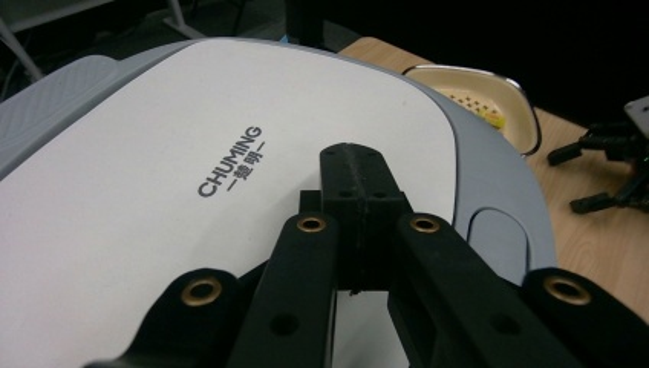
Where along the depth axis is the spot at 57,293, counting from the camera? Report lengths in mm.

86

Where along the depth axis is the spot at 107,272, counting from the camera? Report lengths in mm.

86

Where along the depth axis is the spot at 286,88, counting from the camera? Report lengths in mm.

156

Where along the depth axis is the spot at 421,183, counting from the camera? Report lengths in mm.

121

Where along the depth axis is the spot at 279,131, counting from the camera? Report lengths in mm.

138

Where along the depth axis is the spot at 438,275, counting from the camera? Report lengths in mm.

61

